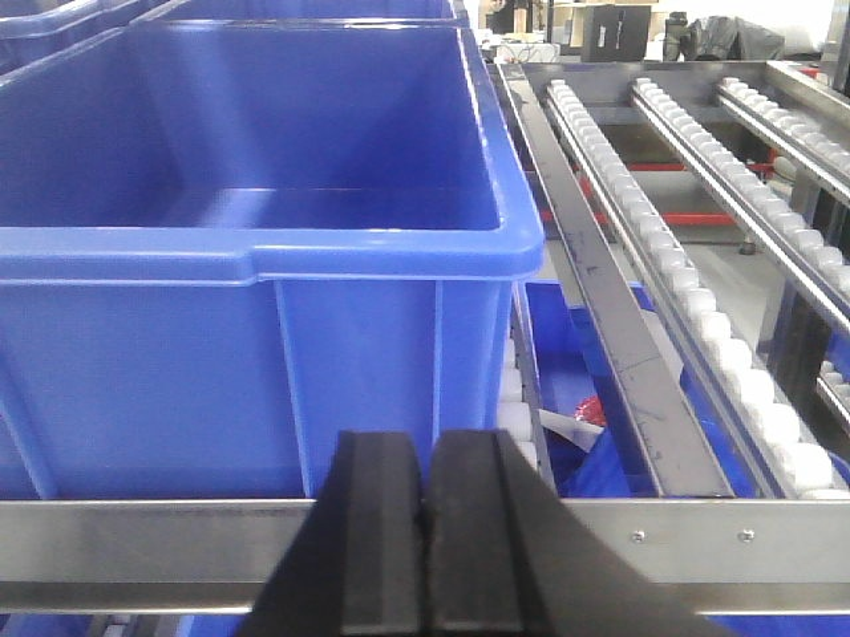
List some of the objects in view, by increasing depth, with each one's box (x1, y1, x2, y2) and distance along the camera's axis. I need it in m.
blue plastic bin: [0, 23, 543, 498], 0.253 m
metal roller rack: [0, 62, 850, 614], 0.348 m

